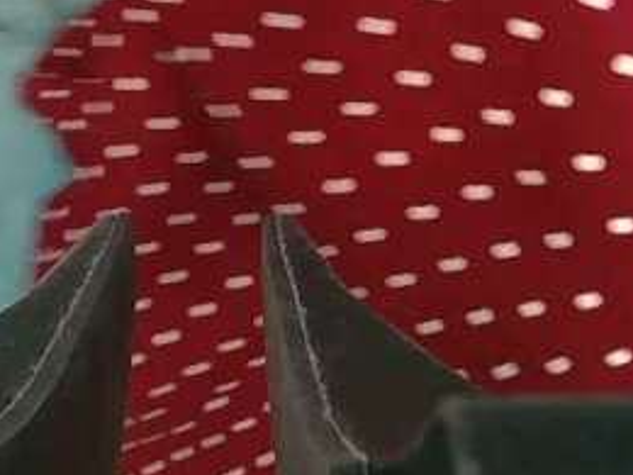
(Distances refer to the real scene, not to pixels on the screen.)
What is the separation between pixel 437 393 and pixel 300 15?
0.097 meters

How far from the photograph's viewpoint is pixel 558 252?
191 millimetres

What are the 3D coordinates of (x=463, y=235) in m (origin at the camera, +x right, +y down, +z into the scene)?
(0.028, -0.001, 0.190)

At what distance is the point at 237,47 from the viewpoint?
0.170 metres

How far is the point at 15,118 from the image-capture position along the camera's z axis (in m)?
0.359

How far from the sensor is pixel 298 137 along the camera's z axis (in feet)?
0.592

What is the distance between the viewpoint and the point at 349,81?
173 millimetres

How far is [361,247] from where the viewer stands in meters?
0.191

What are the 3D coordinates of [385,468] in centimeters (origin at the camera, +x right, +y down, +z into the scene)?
(0.3, 1.0, 4.6)

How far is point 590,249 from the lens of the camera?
0.622 ft

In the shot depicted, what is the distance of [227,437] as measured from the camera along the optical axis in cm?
28.8

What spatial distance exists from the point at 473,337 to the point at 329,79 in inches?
2.38

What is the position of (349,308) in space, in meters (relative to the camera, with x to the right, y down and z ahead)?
(0.003, 0.008, 0.108)

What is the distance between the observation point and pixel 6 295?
0.354 meters
